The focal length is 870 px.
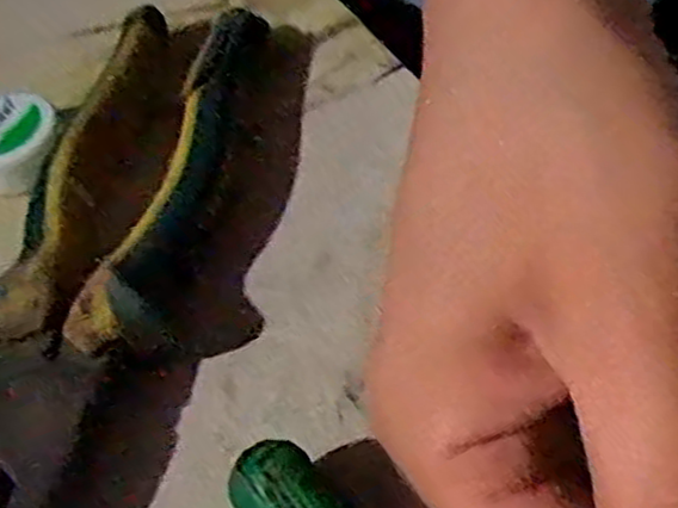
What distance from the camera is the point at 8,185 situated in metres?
0.261

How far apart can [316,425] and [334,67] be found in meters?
0.125

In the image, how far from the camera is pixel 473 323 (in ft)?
0.473

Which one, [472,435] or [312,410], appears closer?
[472,435]

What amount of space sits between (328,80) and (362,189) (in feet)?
0.154

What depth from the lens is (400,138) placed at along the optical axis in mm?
260

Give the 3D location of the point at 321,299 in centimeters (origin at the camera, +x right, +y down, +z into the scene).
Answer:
(-0.5, 1.2, 22.9)

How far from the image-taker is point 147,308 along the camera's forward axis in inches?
8.38

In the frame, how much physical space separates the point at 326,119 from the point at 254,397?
0.314 ft

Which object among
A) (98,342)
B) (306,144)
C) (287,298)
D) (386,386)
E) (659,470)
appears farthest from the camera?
(306,144)

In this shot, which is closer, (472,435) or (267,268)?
(472,435)

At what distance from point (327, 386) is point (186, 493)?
41 mm

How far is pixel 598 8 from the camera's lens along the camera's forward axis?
5.83 inches

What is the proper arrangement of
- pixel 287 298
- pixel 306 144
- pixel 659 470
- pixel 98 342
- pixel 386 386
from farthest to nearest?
pixel 306 144 → pixel 287 298 → pixel 98 342 → pixel 386 386 → pixel 659 470

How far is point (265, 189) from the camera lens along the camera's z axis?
24.9 cm

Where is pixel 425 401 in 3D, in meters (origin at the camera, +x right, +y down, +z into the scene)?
(0.015, 0.025, 0.151)

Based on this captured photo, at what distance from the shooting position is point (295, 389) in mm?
213

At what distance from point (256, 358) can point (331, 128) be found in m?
0.082

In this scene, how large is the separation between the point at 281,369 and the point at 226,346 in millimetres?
16

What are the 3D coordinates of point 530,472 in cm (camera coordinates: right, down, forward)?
(3.3, 3.8, 15.1)

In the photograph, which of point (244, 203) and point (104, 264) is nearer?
point (104, 264)

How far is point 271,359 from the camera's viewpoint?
0.219 metres

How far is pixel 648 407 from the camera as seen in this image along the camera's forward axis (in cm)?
13.1
